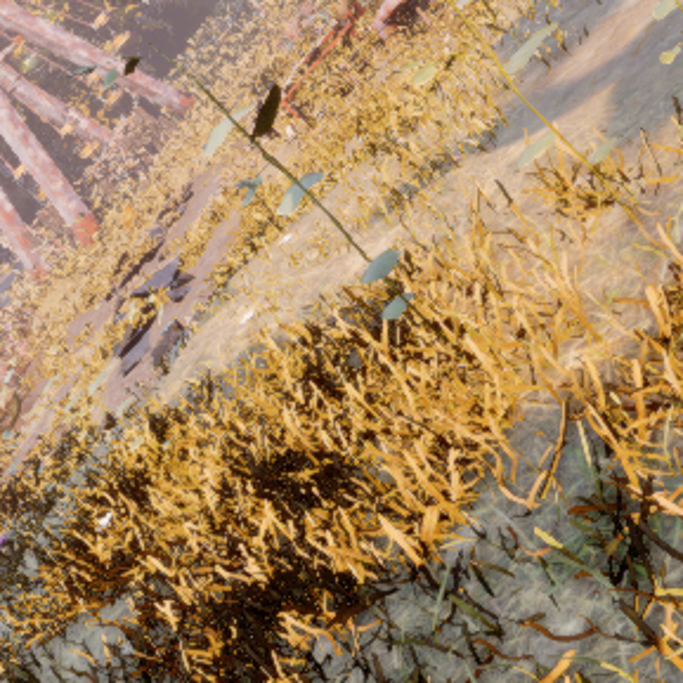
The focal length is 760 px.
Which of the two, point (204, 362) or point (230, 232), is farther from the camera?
point (230, 232)

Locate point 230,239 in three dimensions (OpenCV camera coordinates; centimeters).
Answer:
(-272, -239, 1790)

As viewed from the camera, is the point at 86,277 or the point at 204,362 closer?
the point at 204,362

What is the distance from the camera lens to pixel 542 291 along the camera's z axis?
5108mm

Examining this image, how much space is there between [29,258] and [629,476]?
55591mm

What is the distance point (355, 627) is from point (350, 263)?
5131mm

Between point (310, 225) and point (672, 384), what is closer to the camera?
point (672, 384)

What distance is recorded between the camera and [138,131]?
2376 inches

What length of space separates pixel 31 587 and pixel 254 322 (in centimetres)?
413

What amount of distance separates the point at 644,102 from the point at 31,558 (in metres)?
8.32

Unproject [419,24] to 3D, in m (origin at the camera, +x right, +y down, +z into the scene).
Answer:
(1.56, -6.79, 16.95)

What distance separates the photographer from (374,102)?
47.9 ft

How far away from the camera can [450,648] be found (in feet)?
10.5

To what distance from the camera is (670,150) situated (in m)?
4.84

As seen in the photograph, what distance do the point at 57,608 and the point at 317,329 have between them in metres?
3.69

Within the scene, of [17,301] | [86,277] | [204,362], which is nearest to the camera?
[204,362]

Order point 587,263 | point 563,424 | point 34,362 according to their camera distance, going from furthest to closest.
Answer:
point 34,362, point 587,263, point 563,424

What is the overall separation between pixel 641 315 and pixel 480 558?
1.54 meters

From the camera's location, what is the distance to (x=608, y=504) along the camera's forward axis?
10.9 ft

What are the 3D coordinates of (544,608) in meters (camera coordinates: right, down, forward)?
(0.86, 1.17, 3.35)

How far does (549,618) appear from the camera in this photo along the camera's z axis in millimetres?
3304

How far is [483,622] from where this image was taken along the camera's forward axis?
3383mm

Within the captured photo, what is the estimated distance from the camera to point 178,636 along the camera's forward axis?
4.84 metres
